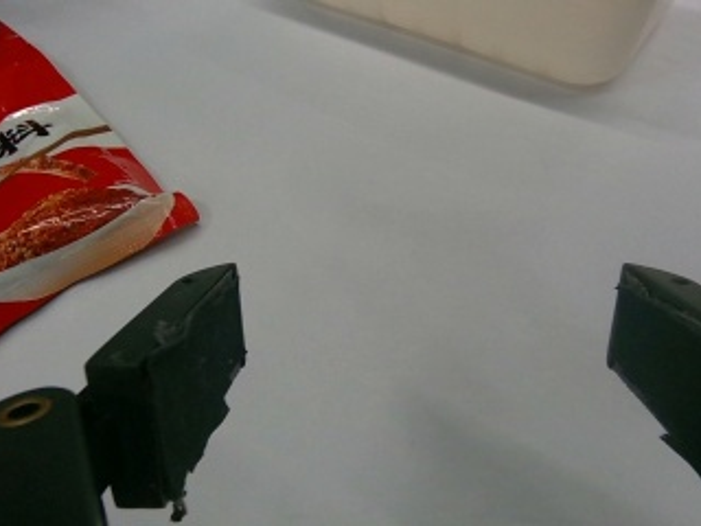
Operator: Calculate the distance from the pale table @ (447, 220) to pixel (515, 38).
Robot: 11 cm
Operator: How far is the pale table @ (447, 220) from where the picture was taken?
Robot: 19 cm
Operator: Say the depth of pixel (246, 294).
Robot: 18 cm
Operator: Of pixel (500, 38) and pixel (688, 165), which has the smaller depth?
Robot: pixel (688, 165)
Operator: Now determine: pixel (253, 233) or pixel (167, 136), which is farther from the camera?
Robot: pixel (167, 136)
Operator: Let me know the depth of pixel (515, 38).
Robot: 23 cm
